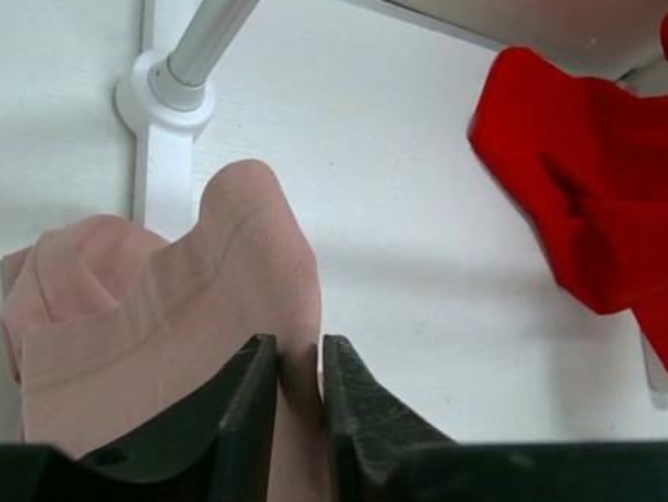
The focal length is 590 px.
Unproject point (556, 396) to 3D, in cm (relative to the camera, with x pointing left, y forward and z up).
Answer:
(-18.8, 49.4, -12.3)

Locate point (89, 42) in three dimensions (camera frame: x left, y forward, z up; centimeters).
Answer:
(15.6, 37.4, 13.2)

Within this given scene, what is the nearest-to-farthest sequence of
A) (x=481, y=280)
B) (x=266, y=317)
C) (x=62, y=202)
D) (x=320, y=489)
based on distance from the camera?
1. (x=320, y=489)
2. (x=266, y=317)
3. (x=62, y=202)
4. (x=481, y=280)

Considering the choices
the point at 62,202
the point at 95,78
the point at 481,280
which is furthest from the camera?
the point at 481,280

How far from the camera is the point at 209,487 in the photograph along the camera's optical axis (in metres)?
0.061

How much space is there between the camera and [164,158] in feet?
1.149

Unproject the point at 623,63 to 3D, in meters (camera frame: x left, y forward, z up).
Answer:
(-0.359, 0.745, 0.231)

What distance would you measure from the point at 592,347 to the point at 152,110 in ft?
1.419

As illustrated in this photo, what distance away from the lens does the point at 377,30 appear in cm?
53.2

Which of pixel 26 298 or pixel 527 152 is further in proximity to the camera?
pixel 527 152

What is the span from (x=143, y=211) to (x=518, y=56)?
1.448ft

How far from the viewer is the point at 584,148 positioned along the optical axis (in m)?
0.610

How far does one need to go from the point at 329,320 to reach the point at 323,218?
0.076 m

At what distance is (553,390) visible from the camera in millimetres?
496

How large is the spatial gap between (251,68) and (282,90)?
0.093ft

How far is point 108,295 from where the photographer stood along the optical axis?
27.4 centimetres

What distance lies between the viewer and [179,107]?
35.6cm

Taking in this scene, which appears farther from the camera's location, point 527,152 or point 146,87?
point 527,152

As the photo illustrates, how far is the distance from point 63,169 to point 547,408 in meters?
0.404

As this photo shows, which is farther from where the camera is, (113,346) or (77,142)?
(77,142)

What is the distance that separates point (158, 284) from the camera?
8.50 inches

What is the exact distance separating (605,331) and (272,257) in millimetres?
487

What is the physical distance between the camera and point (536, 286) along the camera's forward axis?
53.0cm
